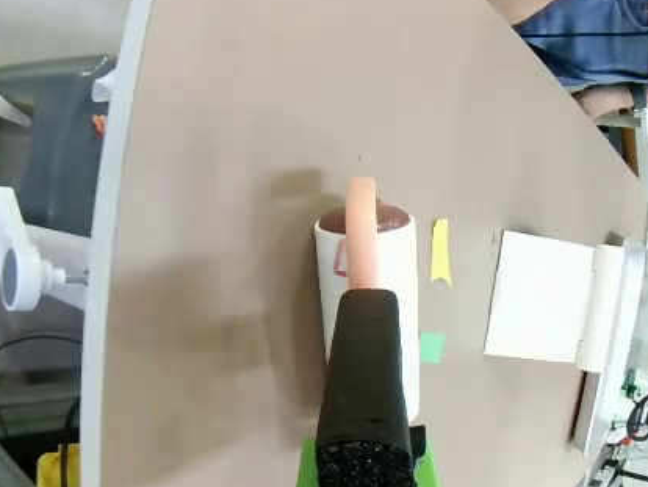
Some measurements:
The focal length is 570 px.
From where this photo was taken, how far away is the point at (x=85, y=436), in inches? About 7.5 inches
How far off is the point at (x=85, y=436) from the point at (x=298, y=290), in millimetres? About 116 millimetres
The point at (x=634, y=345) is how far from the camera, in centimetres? About 217.3 centimetres
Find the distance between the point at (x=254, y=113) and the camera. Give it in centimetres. About 22.9 centimetres
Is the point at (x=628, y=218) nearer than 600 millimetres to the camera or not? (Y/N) N
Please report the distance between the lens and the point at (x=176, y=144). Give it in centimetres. About 20.1 centimetres
